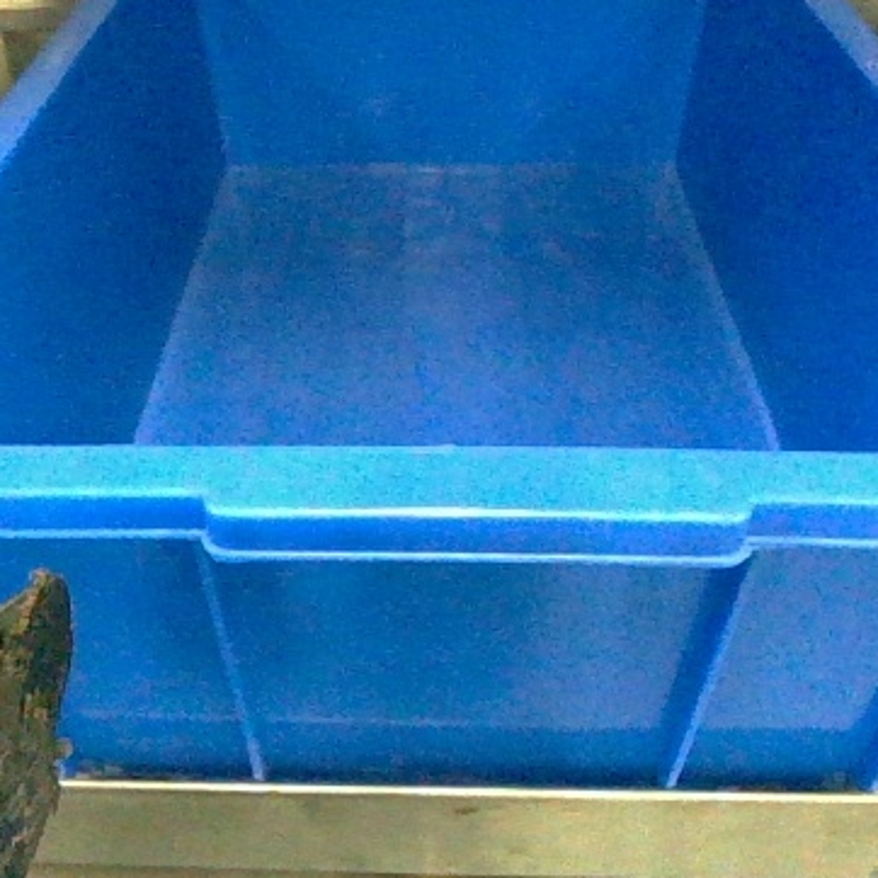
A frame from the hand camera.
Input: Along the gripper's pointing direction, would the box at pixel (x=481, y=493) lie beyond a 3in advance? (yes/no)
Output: yes
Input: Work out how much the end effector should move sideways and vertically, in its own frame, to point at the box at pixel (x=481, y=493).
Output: right by 0.3in / down by 2.0in
